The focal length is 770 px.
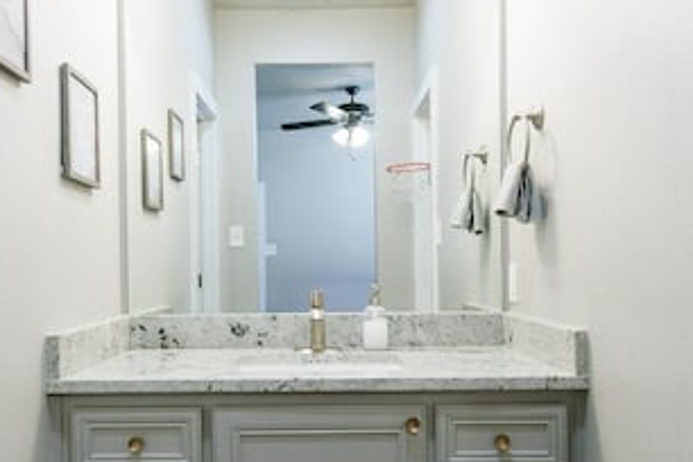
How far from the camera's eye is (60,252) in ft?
5.51

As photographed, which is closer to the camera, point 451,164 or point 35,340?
point 35,340

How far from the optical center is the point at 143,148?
7.28 feet

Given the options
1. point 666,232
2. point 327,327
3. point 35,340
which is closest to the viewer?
point 666,232

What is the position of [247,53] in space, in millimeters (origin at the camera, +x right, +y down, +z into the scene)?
(-300, -530, 2350)

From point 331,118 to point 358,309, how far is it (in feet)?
1.87

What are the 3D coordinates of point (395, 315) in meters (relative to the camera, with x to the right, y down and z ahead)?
(0.14, 0.25, 2.25)

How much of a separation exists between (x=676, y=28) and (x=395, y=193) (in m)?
1.15

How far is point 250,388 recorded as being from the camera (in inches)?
64.5

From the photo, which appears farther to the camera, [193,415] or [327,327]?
[327,327]

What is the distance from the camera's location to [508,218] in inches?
80.9

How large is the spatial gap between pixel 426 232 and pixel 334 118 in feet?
1.43

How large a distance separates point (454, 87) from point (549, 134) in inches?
18.7

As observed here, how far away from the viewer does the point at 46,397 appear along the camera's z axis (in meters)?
1.60

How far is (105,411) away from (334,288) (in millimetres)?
838

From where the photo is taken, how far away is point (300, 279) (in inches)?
89.5

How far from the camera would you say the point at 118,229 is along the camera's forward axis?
2.16 m

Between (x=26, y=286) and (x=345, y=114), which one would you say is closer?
(x=26, y=286)

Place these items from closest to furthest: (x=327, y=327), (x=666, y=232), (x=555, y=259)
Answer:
1. (x=666, y=232)
2. (x=555, y=259)
3. (x=327, y=327)

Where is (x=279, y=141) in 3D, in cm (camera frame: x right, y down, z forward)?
(-20, -26, 232)

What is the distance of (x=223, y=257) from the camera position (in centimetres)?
227

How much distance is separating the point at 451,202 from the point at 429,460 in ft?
2.79

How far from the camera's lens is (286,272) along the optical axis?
89.5 inches
